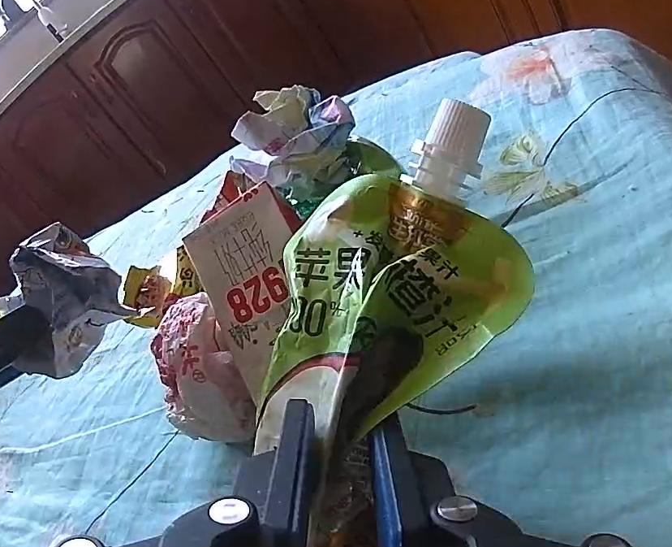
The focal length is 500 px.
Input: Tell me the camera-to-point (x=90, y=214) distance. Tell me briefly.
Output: Point (x=90, y=214) sits about 1.51 metres away.
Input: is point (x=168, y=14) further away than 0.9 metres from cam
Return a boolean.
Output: true
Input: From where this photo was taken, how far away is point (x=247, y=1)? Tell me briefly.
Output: It's about 1.45 metres away.
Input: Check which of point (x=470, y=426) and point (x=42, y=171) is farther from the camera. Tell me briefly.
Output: Point (x=42, y=171) is the farther one.
